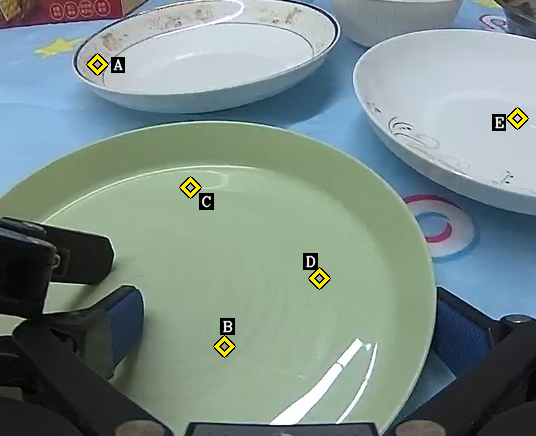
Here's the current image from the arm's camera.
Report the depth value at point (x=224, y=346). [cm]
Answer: 13.8
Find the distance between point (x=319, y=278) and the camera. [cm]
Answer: 15.2
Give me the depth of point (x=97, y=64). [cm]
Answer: 29.9
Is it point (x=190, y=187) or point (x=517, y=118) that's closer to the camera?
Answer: point (x=190, y=187)
